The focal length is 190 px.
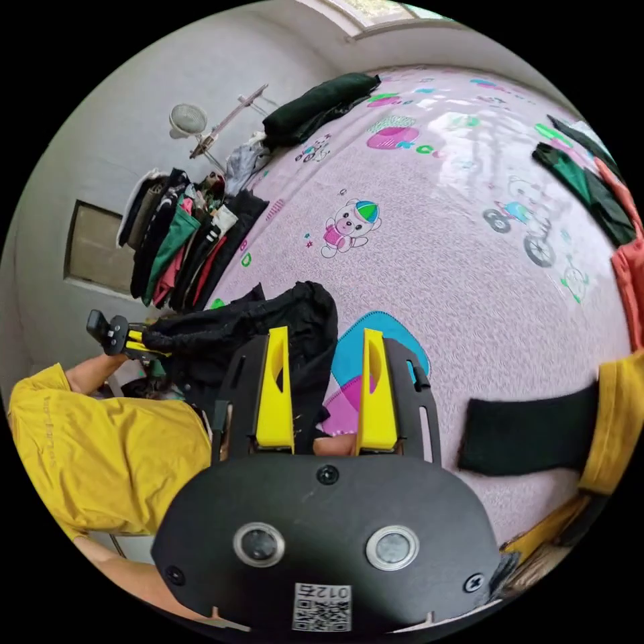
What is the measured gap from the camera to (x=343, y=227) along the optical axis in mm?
394

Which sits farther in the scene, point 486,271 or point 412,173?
point 412,173

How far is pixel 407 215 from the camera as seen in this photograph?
31.3 centimetres

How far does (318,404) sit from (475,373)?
0.827 feet

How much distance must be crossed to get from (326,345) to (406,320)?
141mm

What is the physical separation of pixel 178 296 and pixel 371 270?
858 millimetres

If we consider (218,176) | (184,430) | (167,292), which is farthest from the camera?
(218,176)

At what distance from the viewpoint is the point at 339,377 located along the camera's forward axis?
1.067ft

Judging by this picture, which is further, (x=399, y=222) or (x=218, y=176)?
(x=218, y=176)

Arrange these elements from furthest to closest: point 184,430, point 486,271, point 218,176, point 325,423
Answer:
point 218,176
point 184,430
point 325,423
point 486,271

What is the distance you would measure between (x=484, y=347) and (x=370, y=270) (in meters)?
0.231

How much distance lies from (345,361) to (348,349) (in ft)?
0.071

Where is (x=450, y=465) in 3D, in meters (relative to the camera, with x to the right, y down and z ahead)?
(0.186, 0.201, 0.193)

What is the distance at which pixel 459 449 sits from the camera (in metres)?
0.193

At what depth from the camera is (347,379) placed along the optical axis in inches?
12.47

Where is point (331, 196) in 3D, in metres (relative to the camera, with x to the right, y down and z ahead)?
(0.024, -0.361, 0.444)

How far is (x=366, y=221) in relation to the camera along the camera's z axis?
1.194ft

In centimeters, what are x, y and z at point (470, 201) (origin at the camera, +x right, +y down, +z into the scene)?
(27.9, -23.9, 24.1)

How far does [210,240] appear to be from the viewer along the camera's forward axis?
646 mm

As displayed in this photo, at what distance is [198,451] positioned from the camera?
0.438m

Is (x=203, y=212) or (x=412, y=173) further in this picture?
(x=203, y=212)

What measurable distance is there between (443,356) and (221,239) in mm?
856

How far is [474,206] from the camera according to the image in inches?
9.31
